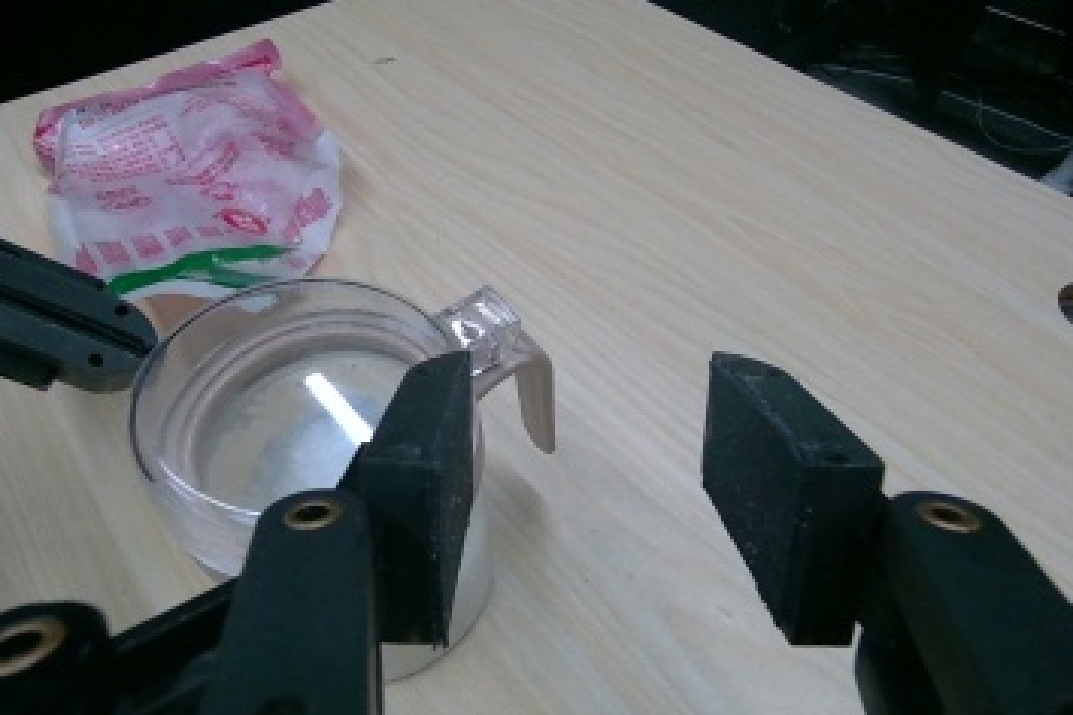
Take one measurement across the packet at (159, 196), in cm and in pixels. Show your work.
Real size ≈ 14.8 cm
Edges: (54, 231), (331, 141)
Size in pixels = sqrt((331 - 54)^2 + (231 - 141)^2) = 291 px
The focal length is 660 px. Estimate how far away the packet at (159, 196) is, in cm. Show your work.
Distance = focal length * real size / size in pixels = 660 * 14.8 / 291 = 33.6 cm
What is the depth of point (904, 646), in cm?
6.5
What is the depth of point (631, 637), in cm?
22.3
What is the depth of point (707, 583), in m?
0.24
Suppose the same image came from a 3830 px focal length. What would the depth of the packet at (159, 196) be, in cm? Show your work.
Distance = focal length * real size / size in pixels = 3830 * 14.8 / 291 = 194.8 cm
